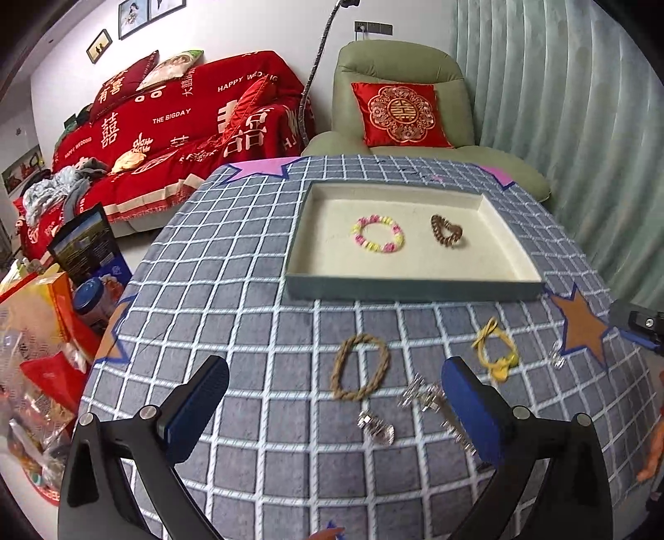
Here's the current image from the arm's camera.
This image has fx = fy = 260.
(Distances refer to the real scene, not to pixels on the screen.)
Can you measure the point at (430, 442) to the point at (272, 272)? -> They're about 233 millimetres apart.
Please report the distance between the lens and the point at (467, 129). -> Looks like 1060 millimetres.
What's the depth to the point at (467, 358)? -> I'd say 203 millimetres.
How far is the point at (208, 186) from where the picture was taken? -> Roughly 467 millimetres from the viewpoint.
